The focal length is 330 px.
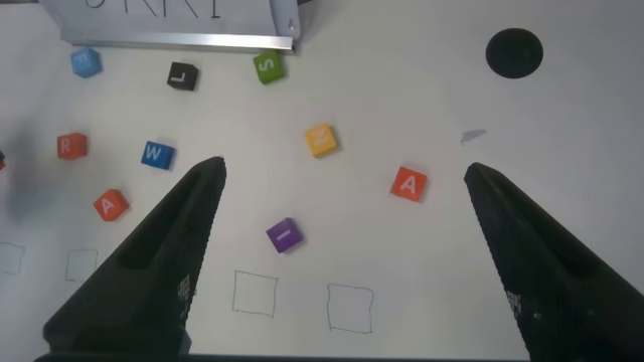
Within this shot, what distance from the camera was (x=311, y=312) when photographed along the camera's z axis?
364mm

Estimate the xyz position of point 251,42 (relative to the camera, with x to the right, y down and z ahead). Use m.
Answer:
(-0.083, -0.172, 0.393)

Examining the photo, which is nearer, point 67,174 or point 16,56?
point 67,174

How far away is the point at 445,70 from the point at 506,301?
0.848 feet

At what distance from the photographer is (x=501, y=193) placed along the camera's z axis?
0.338ft

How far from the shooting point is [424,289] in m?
0.349

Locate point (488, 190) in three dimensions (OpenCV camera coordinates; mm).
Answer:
(57, 2, 110)

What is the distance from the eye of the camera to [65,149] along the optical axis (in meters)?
0.421

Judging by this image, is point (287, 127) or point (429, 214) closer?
point (429, 214)

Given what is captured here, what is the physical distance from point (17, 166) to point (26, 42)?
0.598 ft

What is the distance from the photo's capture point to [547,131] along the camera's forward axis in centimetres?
34.8

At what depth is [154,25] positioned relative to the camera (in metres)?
0.410

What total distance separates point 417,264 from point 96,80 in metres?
0.481

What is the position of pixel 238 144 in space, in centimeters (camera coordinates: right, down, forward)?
(-9.9, -5.0, 40.0)

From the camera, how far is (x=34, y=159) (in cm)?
44.6

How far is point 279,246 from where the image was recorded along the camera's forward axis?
1.190 feet

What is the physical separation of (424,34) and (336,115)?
0.455 ft

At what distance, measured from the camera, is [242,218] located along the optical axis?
1.277ft

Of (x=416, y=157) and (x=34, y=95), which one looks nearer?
(x=416, y=157)

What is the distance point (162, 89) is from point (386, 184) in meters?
0.313

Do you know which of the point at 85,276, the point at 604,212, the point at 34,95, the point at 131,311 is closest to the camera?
the point at 131,311

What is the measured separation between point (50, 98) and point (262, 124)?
31.5 centimetres

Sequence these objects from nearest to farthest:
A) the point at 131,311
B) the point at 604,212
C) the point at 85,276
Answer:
the point at 131,311 < the point at 604,212 < the point at 85,276
